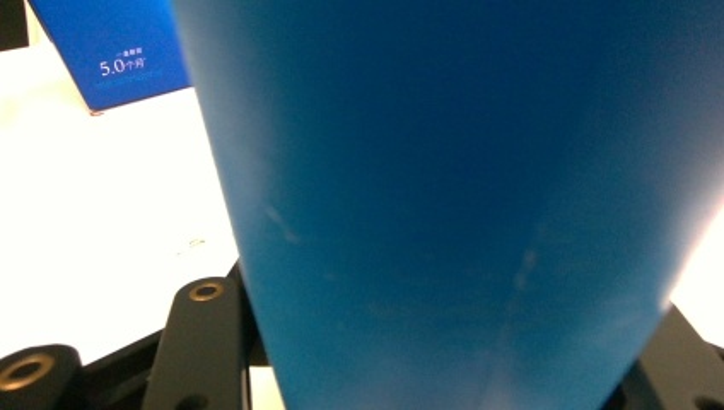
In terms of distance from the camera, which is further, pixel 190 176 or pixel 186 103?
pixel 186 103

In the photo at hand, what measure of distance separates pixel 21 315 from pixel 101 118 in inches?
7.15

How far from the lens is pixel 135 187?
22.2cm

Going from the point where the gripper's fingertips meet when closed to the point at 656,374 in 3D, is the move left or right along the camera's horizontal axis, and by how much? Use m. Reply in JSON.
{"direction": "right", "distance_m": 0.039}

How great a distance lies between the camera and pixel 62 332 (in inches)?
5.94

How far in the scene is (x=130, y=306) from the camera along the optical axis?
160mm

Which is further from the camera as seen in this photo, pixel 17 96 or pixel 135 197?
pixel 17 96

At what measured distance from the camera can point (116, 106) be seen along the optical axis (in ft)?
0.988

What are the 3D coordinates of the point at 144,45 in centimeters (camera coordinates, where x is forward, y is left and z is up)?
(29.2, 17.1, 12.7)

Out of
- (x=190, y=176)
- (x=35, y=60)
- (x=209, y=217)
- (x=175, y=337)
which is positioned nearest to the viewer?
(x=175, y=337)

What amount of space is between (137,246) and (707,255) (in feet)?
0.927

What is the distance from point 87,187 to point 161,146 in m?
0.052

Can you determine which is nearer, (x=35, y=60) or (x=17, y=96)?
(x=17, y=96)

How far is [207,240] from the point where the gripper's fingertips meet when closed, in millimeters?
116

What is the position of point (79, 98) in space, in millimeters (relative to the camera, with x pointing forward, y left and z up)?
(314, 240, 92)

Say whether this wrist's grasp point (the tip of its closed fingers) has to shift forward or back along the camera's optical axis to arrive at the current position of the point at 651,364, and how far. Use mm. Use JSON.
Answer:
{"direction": "back", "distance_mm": 51}

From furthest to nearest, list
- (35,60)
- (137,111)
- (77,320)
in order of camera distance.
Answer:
(35,60), (137,111), (77,320)

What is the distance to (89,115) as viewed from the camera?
0.954 ft

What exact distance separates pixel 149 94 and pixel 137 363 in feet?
0.981

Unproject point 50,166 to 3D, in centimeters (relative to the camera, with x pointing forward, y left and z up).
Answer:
(23.8, 20.1, 2.6)

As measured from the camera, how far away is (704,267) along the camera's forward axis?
6.87 inches

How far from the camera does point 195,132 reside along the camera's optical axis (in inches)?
10.58

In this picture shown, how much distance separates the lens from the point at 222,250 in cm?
18.3

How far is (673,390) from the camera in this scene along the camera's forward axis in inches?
2.25

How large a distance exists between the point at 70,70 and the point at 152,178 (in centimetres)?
12.8

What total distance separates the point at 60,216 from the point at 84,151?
2.71 inches

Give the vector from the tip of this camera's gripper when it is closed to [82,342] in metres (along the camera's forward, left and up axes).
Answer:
(0.035, 0.120, -0.047)
